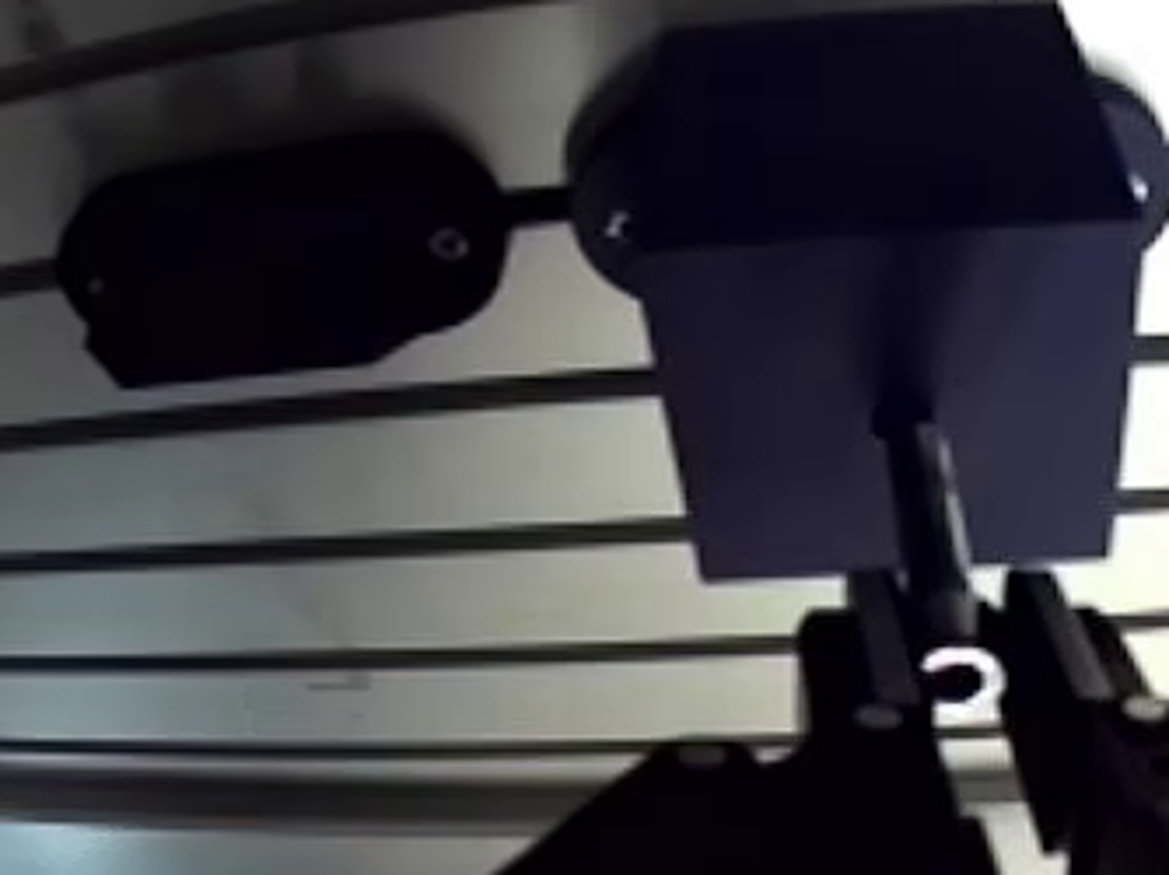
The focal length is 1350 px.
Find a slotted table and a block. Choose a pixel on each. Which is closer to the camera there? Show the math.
Slotted table: at (113, 572), depth: about 36.4 cm
Block: at (883, 274), depth: about 19.2 cm
Compare the depths: 19.2 < 36.4
Answer: block
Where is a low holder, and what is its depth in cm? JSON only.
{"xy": [278, 257], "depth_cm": 26.0}
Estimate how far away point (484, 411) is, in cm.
31.2
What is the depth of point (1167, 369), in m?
0.294
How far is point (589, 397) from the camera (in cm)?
30.9
